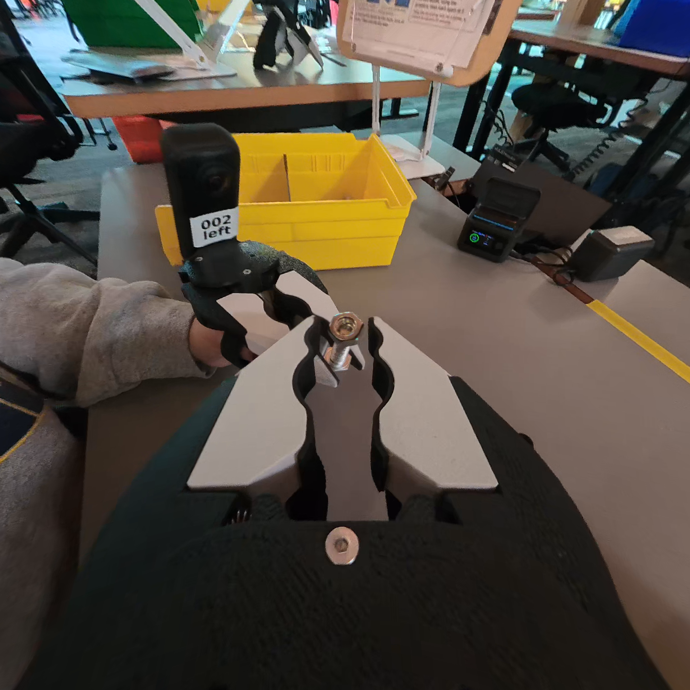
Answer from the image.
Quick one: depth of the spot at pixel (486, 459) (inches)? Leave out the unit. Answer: 2.7
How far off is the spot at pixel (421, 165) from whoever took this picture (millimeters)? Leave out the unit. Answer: 626
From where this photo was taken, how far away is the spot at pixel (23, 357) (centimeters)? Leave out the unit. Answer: 25.5
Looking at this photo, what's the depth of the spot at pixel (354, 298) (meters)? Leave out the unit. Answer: 0.376
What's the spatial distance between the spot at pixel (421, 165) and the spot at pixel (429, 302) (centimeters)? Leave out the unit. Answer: 41.9
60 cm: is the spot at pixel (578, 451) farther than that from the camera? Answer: No.
